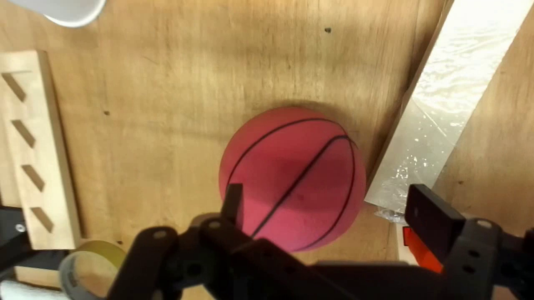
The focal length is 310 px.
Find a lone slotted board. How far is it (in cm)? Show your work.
Pixel: (44, 137)
Edges: (9, 52), (47, 249)
Apparent span = √((47 - 9)² + (249 - 52)²) = 201 px
Actual span ≈ 21.7 cm
Depth = focal length × actual span / apparent span = 310 × 21.7 / 201 = 33.5 cm
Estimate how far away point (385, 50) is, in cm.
28.0
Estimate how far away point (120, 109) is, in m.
0.325
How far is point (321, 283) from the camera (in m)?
0.077
